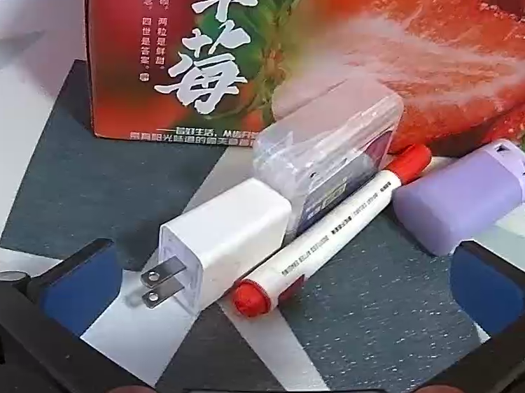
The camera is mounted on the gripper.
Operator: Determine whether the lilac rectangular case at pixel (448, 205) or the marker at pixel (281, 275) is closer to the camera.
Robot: Pretty sure it's the marker.
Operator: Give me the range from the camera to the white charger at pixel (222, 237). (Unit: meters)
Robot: Somewhere near 0.176 meters.
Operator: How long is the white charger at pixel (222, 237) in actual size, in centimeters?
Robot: It comes to about 6.5 centimeters.
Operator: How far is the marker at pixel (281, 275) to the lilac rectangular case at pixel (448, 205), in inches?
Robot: Around 3.5 inches, point to point.
